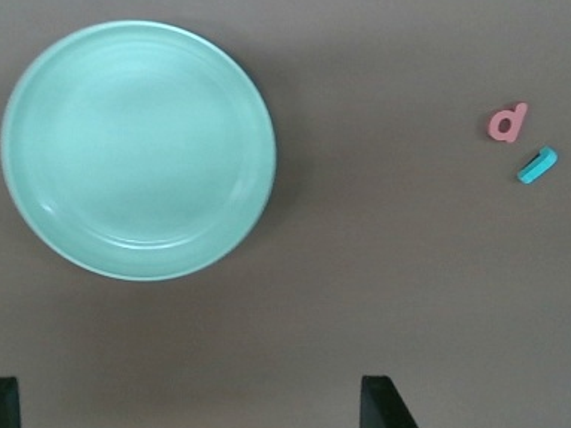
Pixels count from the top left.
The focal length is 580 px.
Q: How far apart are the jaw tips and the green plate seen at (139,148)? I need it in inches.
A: Roughly 11.5 in
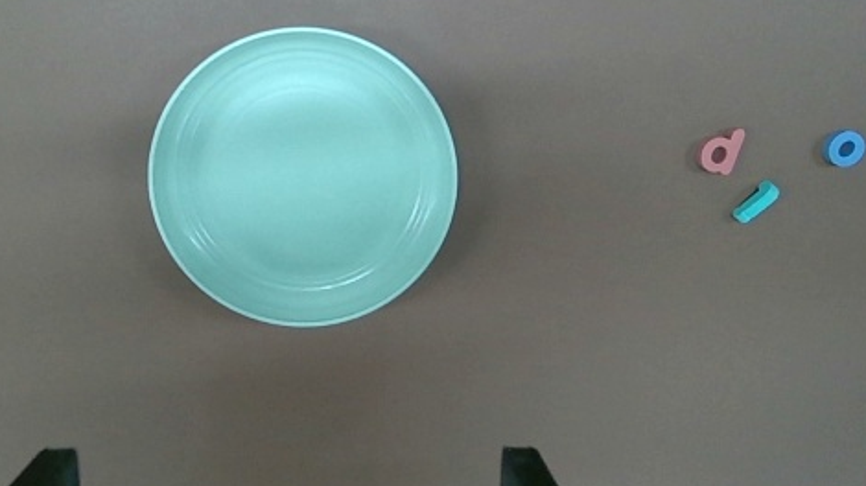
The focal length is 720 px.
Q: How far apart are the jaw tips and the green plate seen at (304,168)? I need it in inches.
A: Roughly 12.7 in
